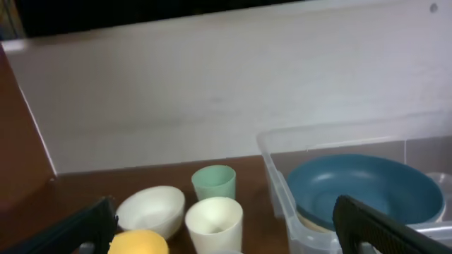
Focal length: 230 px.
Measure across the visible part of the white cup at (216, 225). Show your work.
Actual size ≈ 7.4 cm
Edges: (186, 225), (242, 225)
Size in the image = 242 − 186 = 56 px
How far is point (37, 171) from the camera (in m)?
0.639
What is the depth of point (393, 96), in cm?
60.8
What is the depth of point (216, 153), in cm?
66.6
